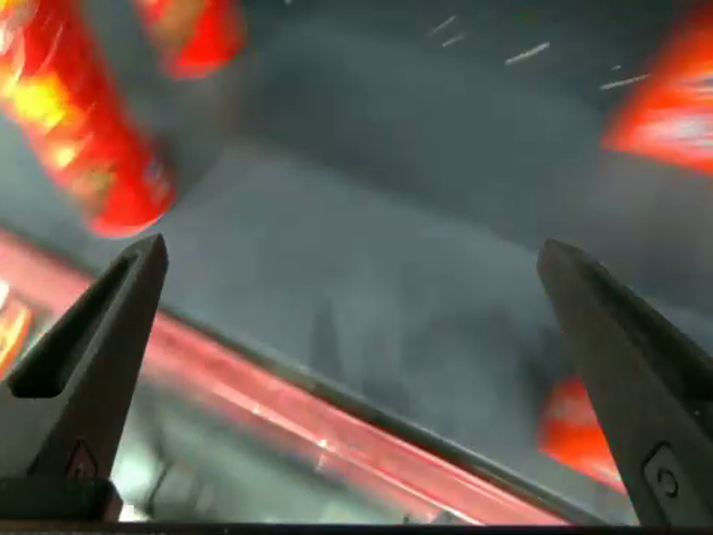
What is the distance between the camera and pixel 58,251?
328 mm.
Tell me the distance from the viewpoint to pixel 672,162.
369 mm.
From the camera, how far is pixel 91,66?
239 mm.
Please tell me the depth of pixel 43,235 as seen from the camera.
333 mm.
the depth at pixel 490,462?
282 mm.
